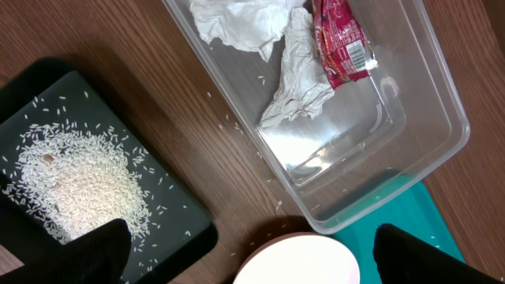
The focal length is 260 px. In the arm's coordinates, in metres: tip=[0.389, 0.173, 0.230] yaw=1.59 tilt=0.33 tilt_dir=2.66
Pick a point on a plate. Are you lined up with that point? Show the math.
Plate: pixel (296, 260)
Spot straight below the gripper: (223, 137)
Error right in the picture ≈ 0.102 m
Error up in the picture ≈ -0.179 m
Picture right, in the arm's axes = (cos(yaw), sin(yaw)) = (cos(1.59), sin(1.59)) = (-0.019, 1.000)
Picture up, in the arm's axes = (-sin(yaw), cos(yaw)) = (-1.000, -0.019)
Move = error right * picture right + error up * picture up = 0.102 * (-0.019, 1.000) + (-0.179) * (-1.000, -0.019) = (0.177, 0.105) m
Target = tip + move = (0.389, 0.173) + (0.177, 0.105) = (0.566, 0.278) m
Distance to move = sqrt(0.177^2 + 0.105^2) = 0.206 m
Lined up (within 0.02 m)? 0.206 >= 0.02, so no
